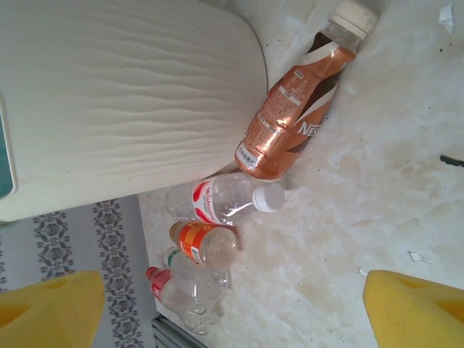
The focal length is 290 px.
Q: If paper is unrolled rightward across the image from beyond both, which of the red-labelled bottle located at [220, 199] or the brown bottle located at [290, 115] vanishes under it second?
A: the brown bottle
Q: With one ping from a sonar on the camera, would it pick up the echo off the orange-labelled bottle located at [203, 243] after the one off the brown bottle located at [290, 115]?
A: yes
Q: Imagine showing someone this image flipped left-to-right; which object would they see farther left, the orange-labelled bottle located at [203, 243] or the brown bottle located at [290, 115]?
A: the brown bottle
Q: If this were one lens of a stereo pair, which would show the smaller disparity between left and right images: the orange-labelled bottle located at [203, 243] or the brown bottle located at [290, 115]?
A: the orange-labelled bottle
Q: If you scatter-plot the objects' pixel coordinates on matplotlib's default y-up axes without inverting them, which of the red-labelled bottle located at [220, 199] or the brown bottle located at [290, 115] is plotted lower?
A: the brown bottle
